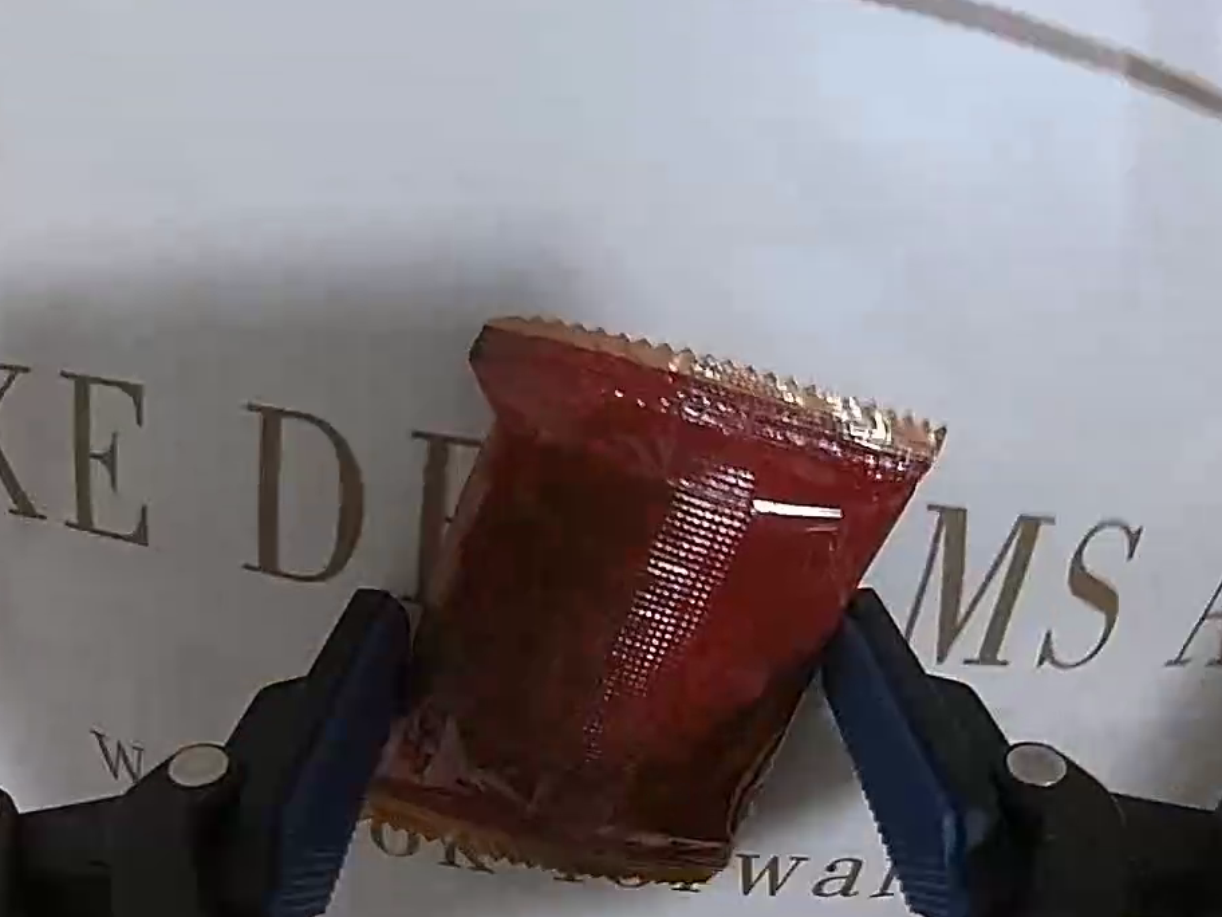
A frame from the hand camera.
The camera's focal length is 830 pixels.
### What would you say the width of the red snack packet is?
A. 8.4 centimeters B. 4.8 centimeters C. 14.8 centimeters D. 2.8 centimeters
B. 4.8 centimeters

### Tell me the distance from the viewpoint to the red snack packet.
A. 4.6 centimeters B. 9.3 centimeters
B. 9.3 centimeters

